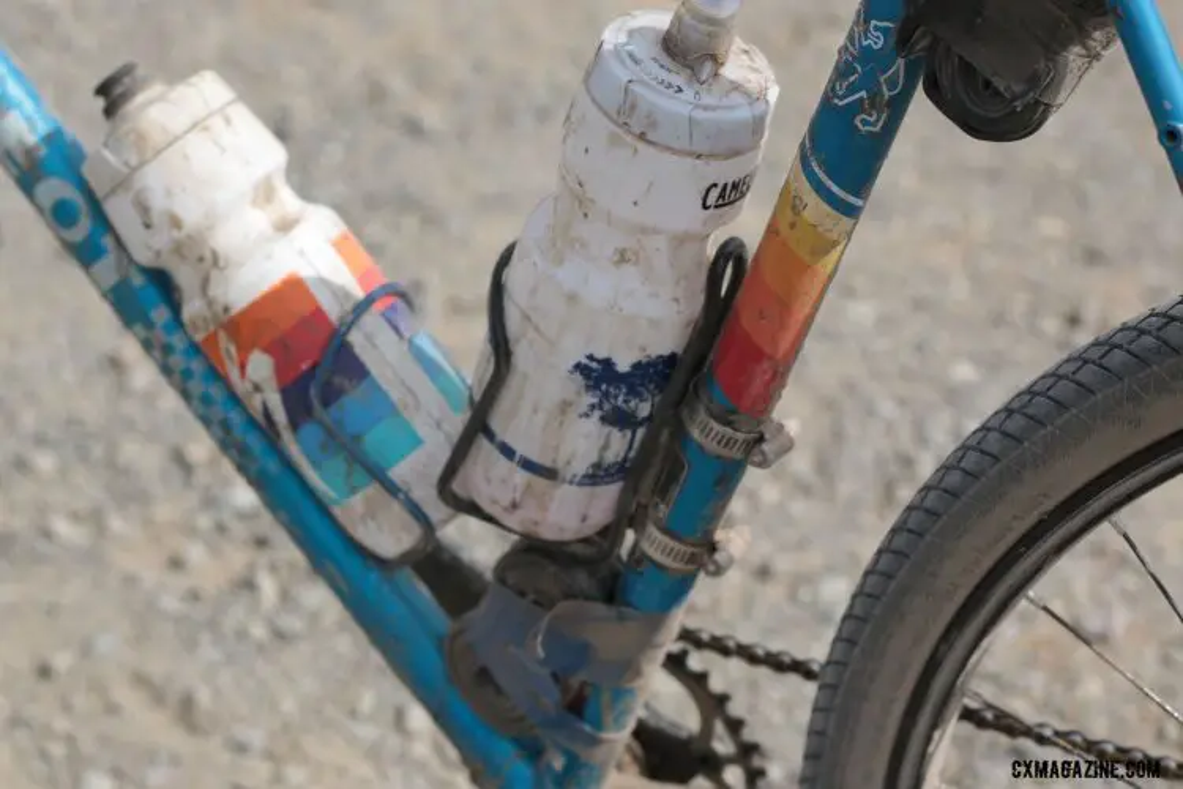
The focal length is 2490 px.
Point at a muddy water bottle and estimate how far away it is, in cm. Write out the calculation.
Pixel: (279, 303)
Edges: (119, 71), (440, 521)
Size in pixels = √((440 - 119)² + (521 - 71)²) = 553 px
True size ≈ 23.9 cm
Depth = focal length × true size / size in pixels = 2490 × 23.9 / 553 = 107.6 cm
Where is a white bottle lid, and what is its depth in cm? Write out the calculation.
Pixel: (679, 92)
Edges: (593, 60), (767, 123)
Size in pixels = √((767 - 593)² + (123 - 60)²) = 185 px
True size ≈ 6.9 cm
Depth = focal length × true size / size in pixels = 2490 × 6.9 / 185 = 92.9 cm
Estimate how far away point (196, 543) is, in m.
1.405
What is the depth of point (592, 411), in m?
0.993
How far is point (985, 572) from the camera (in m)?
0.952
